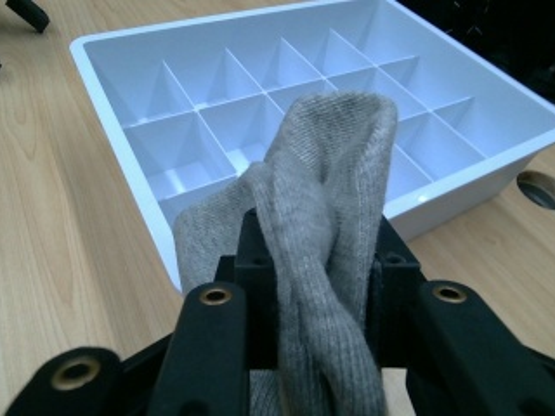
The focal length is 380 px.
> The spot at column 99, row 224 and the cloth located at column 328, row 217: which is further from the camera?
The more distant is the spot at column 99, row 224.
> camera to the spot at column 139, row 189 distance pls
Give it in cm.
Looks like 19.6 cm.
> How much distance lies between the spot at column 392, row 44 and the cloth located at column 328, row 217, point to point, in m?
approx 0.360 m
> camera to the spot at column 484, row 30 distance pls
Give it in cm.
Maybe 165.5 cm.
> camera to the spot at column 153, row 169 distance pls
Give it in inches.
The spot at column 153, row 169 sits about 11.8 in away.
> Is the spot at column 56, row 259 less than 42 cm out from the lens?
Yes.
